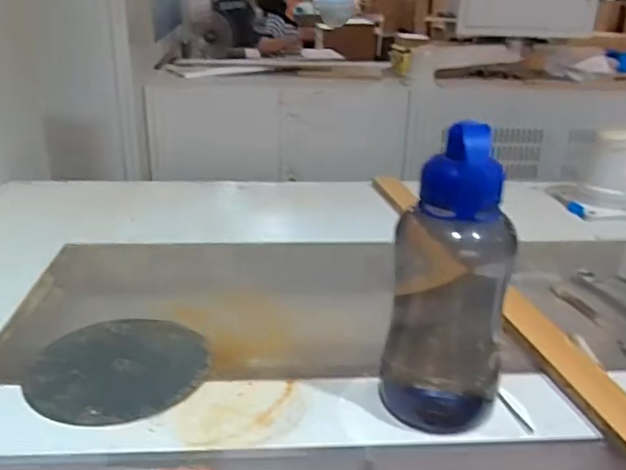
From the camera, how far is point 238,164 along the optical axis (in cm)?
230.6

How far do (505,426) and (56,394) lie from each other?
0.419 metres

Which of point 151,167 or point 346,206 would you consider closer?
point 346,206

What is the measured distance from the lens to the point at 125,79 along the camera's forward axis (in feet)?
6.647

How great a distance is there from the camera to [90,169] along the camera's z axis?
6.623 ft

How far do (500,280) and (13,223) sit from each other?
2.406ft

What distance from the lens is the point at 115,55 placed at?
1.978 m

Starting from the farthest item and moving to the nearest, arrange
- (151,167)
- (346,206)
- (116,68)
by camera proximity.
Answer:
(151,167), (116,68), (346,206)

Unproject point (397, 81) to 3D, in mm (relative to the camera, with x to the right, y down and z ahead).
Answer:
(354, -646, 2537)

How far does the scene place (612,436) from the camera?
527mm

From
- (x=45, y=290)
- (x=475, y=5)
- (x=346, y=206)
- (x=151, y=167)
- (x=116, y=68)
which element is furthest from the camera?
(x=475, y=5)

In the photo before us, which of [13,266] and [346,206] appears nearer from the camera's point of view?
[13,266]

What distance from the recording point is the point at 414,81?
244.6 cm

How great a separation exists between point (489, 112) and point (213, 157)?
1.099 m

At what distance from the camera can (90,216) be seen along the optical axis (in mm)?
955

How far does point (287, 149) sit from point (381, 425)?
1819 mm

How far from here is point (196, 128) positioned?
2.349 metres

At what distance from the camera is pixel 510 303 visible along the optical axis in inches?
27.93

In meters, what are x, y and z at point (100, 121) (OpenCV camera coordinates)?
(-0.704, -0.377, 1.998)

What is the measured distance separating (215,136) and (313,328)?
176.5cm

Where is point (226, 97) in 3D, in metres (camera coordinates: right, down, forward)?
(-0.344, -0.544, 2.400)

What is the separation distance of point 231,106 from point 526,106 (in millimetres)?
1171

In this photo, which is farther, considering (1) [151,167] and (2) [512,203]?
(1) [151,167]
